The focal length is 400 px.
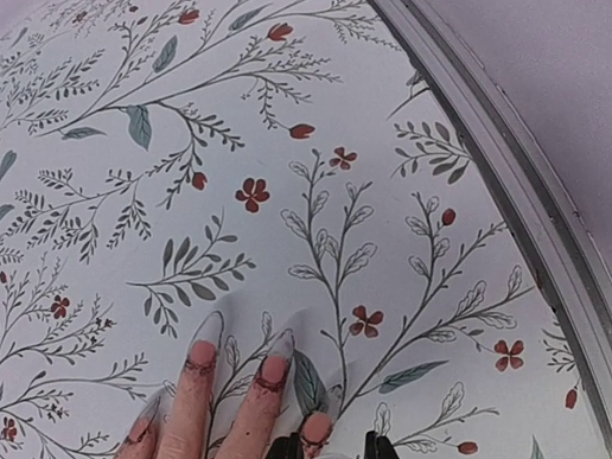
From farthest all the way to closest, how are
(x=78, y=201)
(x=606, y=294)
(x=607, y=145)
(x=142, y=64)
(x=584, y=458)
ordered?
(x=142, y=64)
(x=78, y=201)
(x=606, y=294)
(x=607, y=145)
(x=584, y=458)

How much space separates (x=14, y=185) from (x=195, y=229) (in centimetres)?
16.1

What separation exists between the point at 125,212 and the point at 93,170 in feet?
0.141

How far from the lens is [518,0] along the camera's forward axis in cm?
17.3

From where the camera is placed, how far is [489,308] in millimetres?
154

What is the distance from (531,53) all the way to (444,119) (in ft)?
0.238

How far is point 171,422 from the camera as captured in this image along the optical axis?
0.468 ft

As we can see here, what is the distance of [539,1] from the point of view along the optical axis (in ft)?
0.518

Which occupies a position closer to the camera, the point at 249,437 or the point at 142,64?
the point at 249,437

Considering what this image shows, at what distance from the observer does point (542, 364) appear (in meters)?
0.141

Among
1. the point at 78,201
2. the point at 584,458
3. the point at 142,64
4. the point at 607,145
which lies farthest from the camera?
the point at 142,64

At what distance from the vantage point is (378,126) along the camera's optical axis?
7.45 inches

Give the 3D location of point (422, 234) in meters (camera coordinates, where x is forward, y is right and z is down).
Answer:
(0.169, 0.050, 0.002)

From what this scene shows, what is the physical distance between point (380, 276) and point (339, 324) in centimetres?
2.6

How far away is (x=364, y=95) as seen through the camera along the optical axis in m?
0.196

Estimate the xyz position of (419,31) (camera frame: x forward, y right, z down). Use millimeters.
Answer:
(225, 69, -124)

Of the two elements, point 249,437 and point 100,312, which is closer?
point 249,437

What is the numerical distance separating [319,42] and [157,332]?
0.177 metres

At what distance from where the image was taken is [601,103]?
0.489ft

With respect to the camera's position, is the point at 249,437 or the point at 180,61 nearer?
the point at 249,437

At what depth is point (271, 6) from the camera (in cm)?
23.1

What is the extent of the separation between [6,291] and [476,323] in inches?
10.56

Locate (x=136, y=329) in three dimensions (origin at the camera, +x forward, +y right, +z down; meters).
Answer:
(0.182, -0.083, 0.048)
